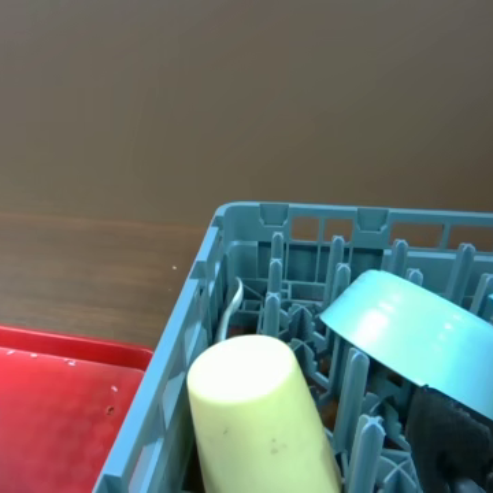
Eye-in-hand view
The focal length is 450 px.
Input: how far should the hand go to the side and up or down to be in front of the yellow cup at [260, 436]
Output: Right: 2.9cm and down: 9.4cm.
